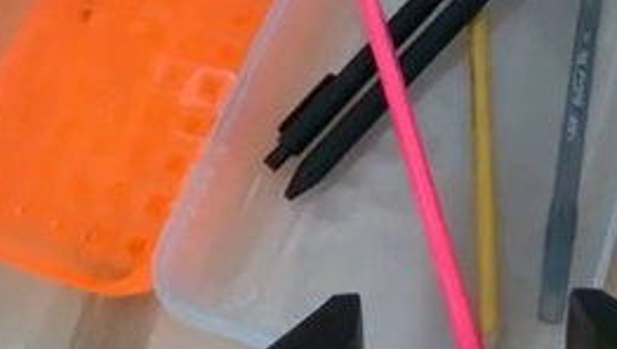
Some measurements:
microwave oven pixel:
not found
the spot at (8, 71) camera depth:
32.9 centimeters
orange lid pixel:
(93, 48)
